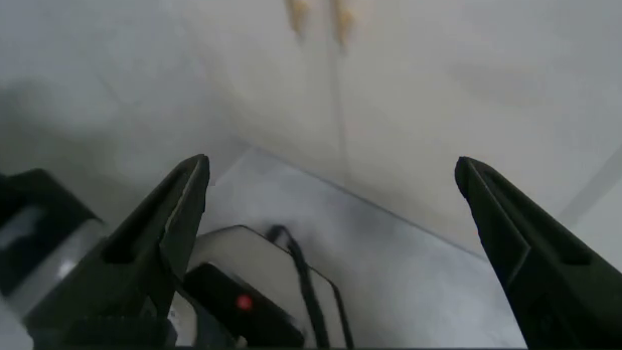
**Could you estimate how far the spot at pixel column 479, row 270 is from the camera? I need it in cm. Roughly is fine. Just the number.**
72

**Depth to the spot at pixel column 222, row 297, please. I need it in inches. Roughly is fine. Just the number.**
26

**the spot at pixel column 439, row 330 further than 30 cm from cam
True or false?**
True.

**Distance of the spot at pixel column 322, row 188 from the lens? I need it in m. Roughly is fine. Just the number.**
0.95

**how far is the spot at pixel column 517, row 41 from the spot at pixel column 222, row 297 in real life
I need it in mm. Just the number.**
643

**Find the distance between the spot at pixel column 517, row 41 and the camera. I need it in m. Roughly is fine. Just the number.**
0.32

